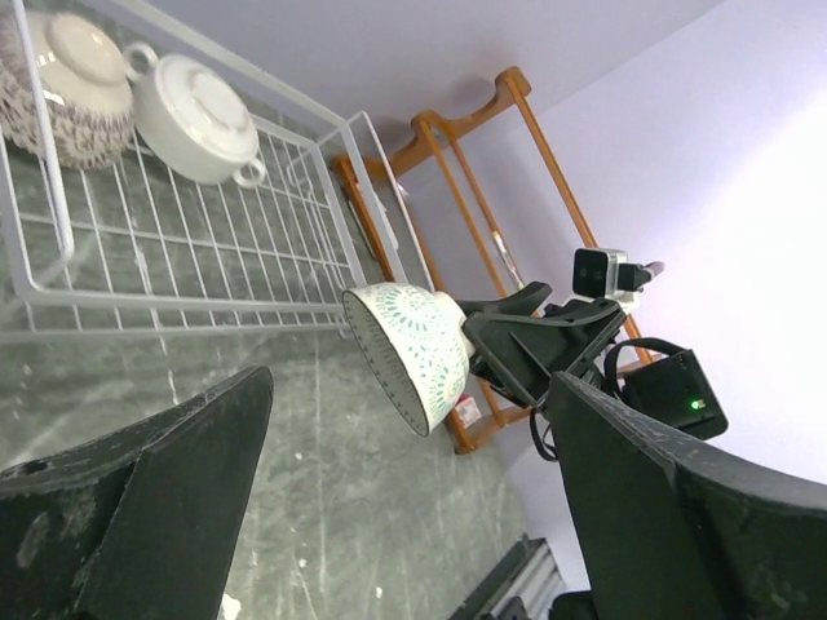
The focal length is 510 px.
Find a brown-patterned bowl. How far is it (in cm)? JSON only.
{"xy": [82, 67], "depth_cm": 32.8}
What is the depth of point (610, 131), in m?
0.85
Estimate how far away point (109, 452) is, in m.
0.08
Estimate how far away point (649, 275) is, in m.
0.41
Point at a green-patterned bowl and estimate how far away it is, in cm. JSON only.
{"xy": [418, 349], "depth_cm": 30.6}
